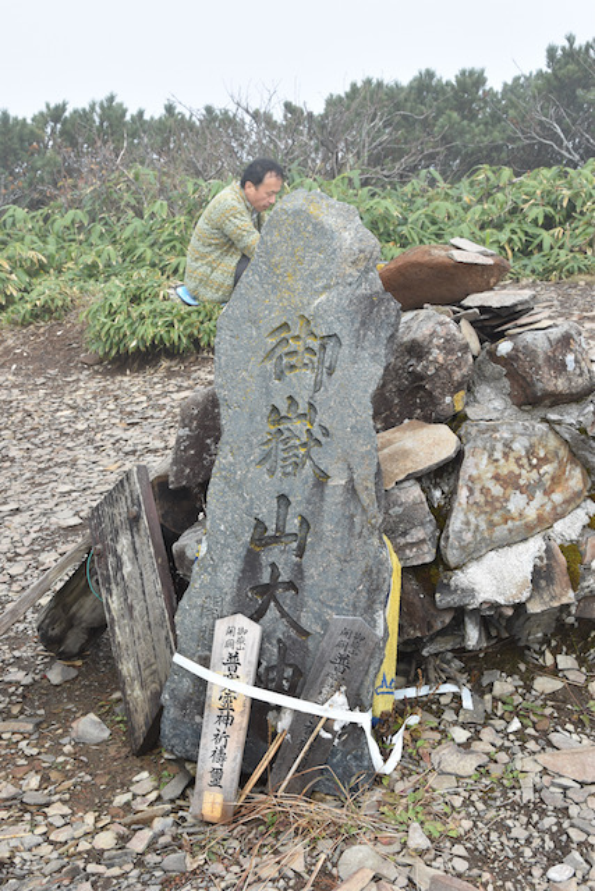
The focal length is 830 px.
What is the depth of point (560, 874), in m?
2.896
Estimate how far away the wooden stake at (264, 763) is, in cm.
320.5
